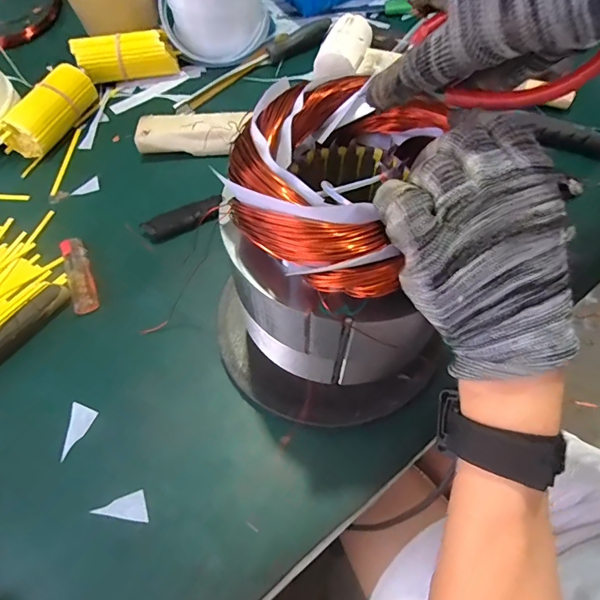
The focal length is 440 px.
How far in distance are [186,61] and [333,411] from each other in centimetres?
52.0

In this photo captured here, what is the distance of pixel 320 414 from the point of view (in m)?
0.34

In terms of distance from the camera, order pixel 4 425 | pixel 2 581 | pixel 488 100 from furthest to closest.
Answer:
pixel 4 425 > pixel 2 581 > pixel 488 100

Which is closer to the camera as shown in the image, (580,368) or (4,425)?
(4,425)

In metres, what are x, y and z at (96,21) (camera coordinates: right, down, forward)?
(-0.260, -0.355, 0.561)

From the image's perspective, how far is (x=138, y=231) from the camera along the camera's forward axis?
0.44 m

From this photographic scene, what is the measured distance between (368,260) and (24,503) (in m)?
0.32

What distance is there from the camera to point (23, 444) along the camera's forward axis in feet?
1.17

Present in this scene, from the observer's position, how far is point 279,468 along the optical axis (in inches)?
12.89

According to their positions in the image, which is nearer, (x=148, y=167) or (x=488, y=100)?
(x=488, y=100)

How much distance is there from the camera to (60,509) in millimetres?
327

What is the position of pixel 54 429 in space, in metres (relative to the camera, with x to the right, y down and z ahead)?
(-0.203, 0.107, 0.360)

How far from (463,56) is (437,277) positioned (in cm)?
9.2

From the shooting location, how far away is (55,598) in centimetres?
30.1

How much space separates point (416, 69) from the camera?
20.3 centimetres

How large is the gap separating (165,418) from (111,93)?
0.45 meters

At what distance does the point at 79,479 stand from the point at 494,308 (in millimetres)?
325

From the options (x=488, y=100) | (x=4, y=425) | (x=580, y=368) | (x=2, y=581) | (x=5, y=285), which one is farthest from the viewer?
(x=580, y=368)

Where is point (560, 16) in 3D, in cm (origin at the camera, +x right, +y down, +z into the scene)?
(9.4, -10.2, 15.9)

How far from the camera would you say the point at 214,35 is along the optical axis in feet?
1.87

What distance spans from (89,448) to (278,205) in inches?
10.55

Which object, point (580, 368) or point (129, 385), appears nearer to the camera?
point (129, 385)

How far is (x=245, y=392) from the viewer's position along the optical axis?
357 mm
